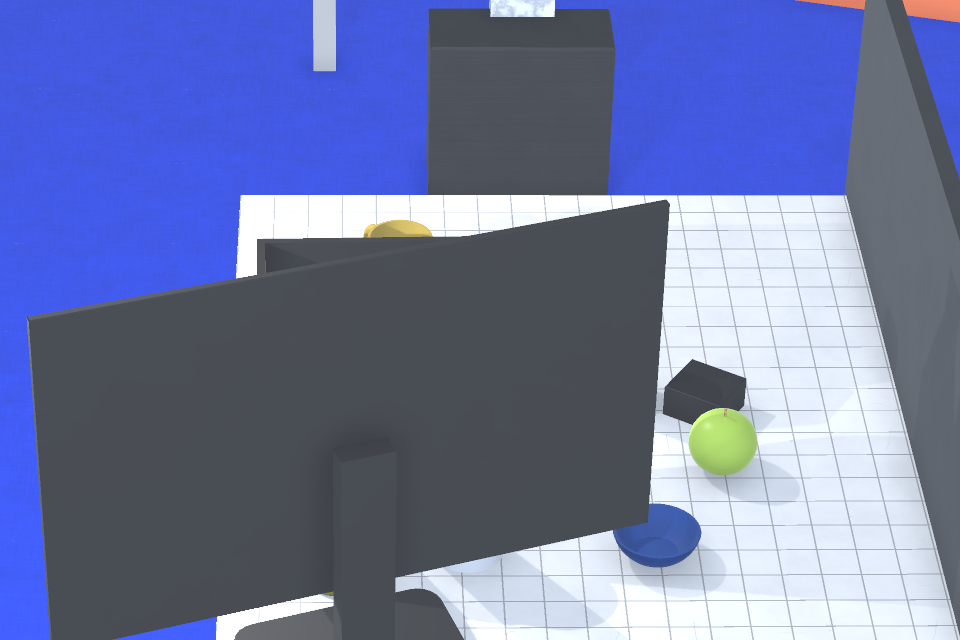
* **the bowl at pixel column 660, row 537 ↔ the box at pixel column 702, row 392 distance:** 0.23 m
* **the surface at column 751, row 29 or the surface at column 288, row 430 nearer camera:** the surface at column 288, row 430
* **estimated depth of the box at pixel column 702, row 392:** 3.36 m
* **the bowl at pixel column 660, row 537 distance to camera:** 3.20 m
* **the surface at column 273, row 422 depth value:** 2.82 m
